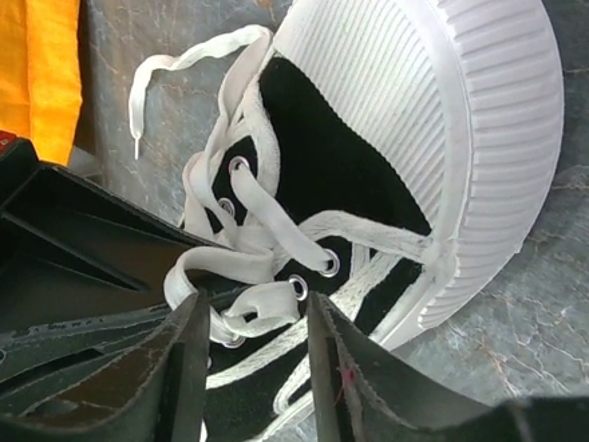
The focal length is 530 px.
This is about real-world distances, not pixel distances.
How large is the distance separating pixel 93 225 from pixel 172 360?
0.294ft

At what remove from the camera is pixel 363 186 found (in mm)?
144

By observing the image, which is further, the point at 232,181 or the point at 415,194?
the point at 232,181

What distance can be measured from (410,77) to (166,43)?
7.78 inches

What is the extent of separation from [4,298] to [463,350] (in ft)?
0.493

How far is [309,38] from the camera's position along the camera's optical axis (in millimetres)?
148

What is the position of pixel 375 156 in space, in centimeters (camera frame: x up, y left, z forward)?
(1.7, -2.1, 14.1)

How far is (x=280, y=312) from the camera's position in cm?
16.0

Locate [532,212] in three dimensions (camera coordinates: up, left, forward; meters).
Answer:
(0.002, -0.062, 0.140)

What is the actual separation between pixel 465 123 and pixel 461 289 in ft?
0.161

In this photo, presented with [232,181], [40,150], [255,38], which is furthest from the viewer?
[40,150]

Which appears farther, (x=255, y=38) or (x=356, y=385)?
(x=255, y=38)

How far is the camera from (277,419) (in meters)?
0.199

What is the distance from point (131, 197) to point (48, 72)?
4.29 inches

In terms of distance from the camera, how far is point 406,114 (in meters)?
0.131

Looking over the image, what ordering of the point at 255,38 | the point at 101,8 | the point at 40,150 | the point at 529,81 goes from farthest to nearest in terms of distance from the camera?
the point at 40,150
the point at 101,8
the point at 255,38
the point at 529,81

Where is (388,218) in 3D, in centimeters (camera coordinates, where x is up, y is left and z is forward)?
(0.0, -2.5, 14.1)

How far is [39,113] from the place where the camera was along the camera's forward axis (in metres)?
0.387

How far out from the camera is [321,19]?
14.3cm

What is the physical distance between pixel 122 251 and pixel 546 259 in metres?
0.127

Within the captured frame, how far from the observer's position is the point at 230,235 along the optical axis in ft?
0.560

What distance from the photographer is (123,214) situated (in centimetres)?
16.8

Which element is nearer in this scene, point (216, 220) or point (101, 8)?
point (216, 220)
